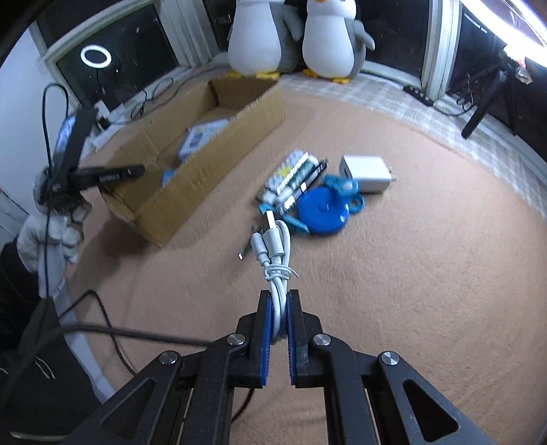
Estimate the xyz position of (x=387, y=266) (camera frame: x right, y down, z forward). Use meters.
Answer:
(0.103, 0.039, 0.176)

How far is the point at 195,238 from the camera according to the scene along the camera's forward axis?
0.750ft

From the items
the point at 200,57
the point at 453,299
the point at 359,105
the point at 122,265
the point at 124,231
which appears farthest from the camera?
the point at 200,57

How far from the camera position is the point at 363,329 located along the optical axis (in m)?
0.154

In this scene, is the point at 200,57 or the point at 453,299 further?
the point at 200,57

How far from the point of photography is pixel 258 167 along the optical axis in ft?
0.869

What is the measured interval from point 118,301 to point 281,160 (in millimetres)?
268

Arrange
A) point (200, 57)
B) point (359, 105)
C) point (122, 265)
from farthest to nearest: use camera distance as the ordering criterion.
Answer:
1. point (200, 57)
2. point (359, 105)
3. point (122, 265)

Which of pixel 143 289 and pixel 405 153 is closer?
pixel 143 289

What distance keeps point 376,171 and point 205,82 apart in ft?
1.074

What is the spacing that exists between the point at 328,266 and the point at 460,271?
0.141m

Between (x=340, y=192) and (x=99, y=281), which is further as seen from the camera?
(x=99, y=281)

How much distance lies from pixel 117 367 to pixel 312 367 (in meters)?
0.248

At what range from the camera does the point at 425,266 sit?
16.8 cm

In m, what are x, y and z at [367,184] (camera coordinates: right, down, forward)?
(0.094, -0.039, 0.204)

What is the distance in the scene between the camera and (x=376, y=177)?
0.647ft

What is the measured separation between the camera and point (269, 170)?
0.849 feet

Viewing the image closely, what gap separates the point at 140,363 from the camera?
0.539 feet

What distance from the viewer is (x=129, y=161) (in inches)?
11.22

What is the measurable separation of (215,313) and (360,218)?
16.6 centimetres

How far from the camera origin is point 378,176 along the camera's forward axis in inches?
7.78

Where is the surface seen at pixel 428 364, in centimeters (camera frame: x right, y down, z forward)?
(13.3, 11.9, 12.3)

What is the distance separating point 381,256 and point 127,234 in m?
0.310
